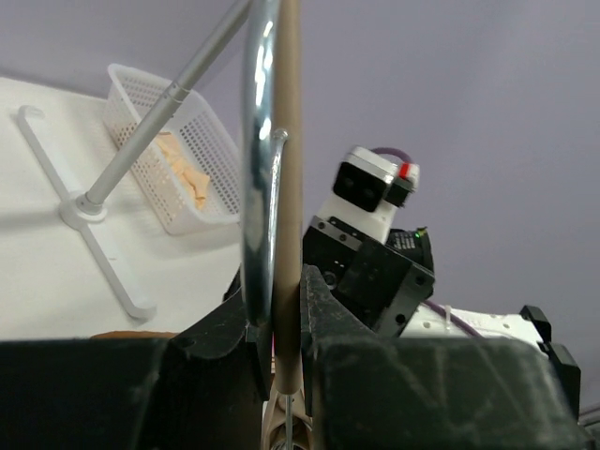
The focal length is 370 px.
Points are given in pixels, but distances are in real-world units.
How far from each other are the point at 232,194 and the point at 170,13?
37.1 cm

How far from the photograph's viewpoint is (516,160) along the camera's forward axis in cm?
67.2

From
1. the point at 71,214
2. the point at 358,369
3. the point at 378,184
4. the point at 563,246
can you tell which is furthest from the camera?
the point at 563,246

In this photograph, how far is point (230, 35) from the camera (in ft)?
1.270

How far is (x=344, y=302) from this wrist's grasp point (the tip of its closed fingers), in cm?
15.2

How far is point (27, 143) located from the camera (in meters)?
0.541

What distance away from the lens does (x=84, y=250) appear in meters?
0.515

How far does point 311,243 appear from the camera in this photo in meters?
0.306

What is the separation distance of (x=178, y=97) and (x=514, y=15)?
596 millimetres

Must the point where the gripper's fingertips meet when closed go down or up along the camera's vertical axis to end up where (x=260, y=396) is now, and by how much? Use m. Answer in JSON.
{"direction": "down", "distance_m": 0.028}

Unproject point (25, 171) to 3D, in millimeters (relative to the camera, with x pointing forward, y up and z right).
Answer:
(513, 84, -392)

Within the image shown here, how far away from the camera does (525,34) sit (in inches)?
24.85

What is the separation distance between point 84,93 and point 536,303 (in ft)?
3.160

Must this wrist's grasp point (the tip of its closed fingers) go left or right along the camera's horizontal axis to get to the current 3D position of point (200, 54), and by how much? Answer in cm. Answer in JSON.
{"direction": "left", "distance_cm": 10.6}

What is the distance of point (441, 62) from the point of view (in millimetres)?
692

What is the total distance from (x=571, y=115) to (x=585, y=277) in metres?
0.289

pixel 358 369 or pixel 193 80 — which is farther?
pixel 193 80

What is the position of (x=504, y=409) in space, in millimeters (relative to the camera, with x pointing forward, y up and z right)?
(30, -15, 17)

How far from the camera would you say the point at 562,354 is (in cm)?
38.4

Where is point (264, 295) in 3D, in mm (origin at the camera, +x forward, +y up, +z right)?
(93, -17, -10)

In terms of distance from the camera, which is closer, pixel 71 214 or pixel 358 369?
pixel 358 369

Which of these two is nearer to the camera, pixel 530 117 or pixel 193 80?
pixel 193 80

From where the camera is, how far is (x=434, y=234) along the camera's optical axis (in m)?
0.750

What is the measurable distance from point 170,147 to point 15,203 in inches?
13.06

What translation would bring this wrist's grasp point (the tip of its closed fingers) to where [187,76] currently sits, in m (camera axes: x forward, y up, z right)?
(0.261, 0.189, -0.123)

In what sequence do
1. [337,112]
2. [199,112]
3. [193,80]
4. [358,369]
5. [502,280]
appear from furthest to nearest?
1. [199,112]
2. [337,112]
3. [502,280]
4. [193,80]
5. [358,369]

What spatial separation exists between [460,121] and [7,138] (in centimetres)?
75.0
